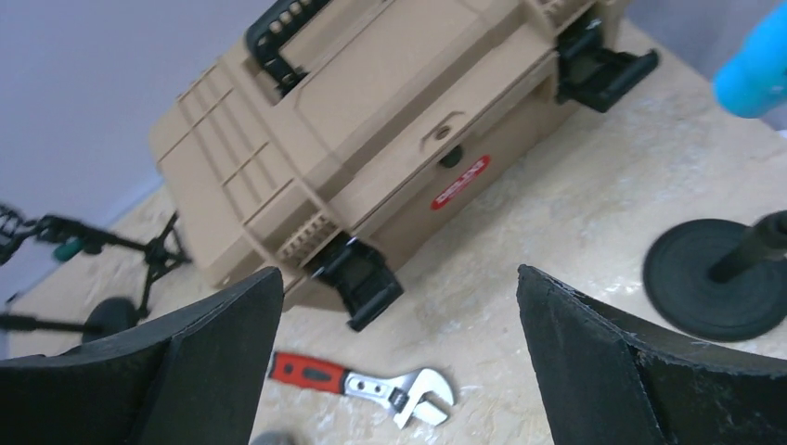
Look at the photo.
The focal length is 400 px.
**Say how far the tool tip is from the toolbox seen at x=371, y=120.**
approx. 175 millimetres

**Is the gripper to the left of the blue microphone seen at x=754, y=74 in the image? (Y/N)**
Y

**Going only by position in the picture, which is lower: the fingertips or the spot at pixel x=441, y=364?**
the spot at pixel x=441, y=364

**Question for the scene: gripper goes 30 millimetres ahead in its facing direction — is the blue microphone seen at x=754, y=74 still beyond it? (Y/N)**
Y

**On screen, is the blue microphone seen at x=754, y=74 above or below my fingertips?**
above

